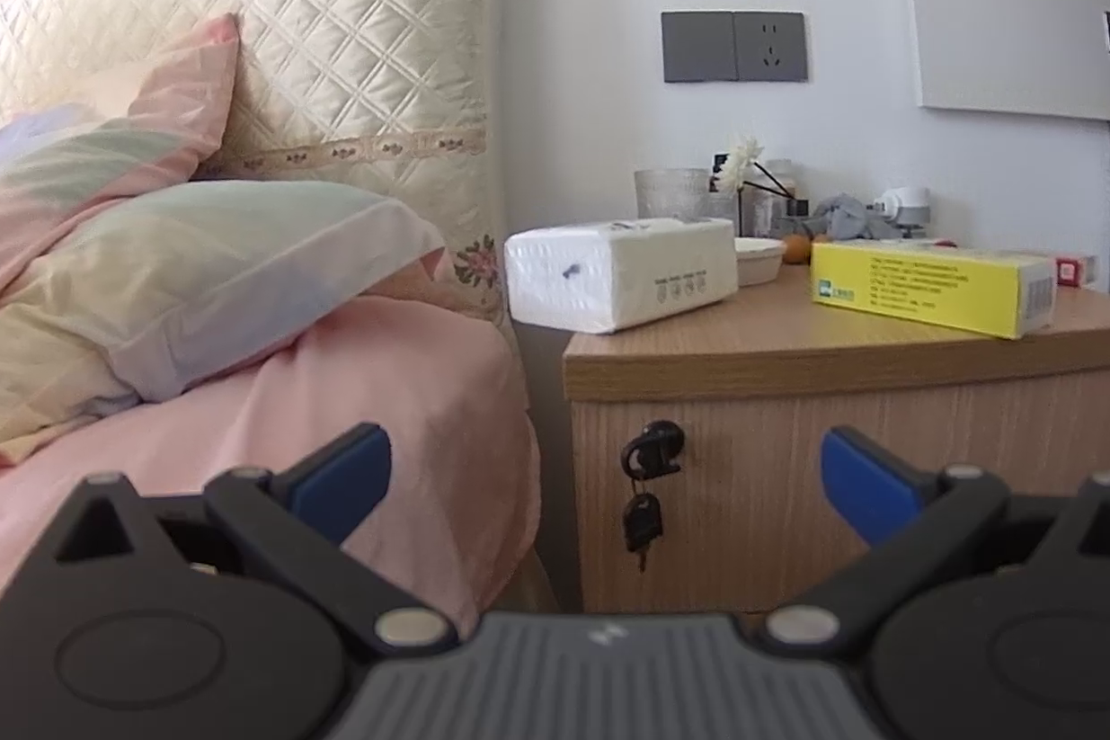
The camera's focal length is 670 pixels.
In image coordinates where y increases downward, which object has the smaller y value: the white tissue pack at (595, 280) or the key at (644, 511)?
A) the white tissue pack
B) the key
A)
Does the left half of the photo contain less or more of the yellow box at (1004, 296) than the right half?
A) more
B) less
B)
